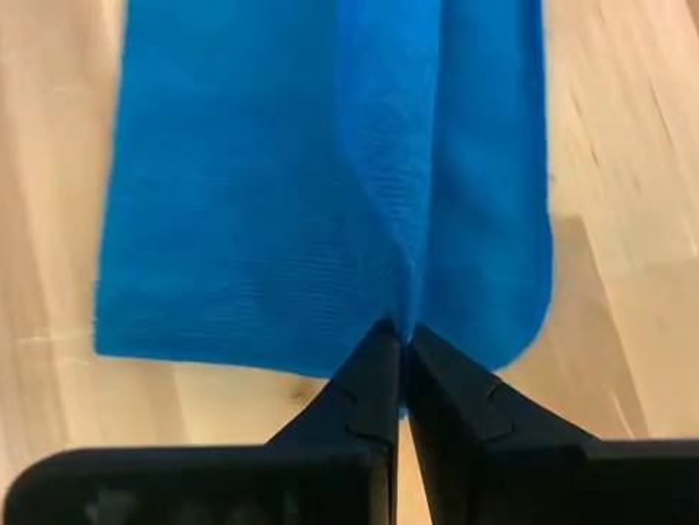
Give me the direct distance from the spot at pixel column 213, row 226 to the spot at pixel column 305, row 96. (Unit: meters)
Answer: I'd say 0.051 meters.
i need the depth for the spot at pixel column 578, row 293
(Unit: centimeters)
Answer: Looks like 12.9 centimeters.
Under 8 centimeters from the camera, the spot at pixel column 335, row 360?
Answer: no
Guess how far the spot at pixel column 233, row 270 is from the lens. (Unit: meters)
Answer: I'd say 0.152 meters.
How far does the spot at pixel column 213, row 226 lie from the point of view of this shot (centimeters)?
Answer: It's roughly 15.5 centimeters from the lens.
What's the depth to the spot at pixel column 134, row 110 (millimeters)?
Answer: 164 millimeters or so.
